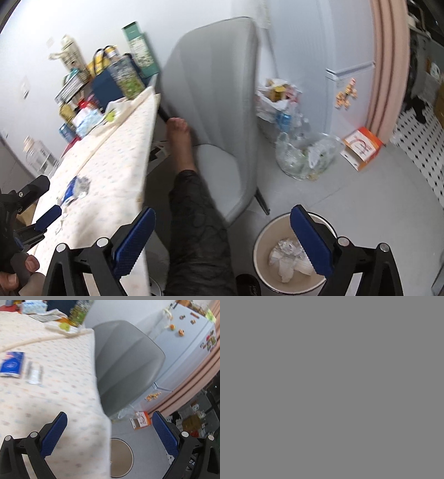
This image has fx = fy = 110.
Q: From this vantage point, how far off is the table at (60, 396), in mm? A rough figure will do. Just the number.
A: 206
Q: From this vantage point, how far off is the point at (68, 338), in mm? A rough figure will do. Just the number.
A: 361
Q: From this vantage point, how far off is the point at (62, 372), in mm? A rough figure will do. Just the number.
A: 245
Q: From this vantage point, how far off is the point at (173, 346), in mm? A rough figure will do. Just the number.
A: 793
